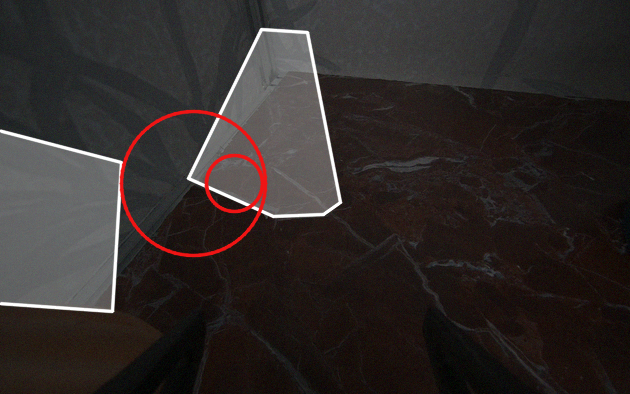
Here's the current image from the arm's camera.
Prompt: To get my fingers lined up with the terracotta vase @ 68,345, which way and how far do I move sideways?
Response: Left 0.10 m

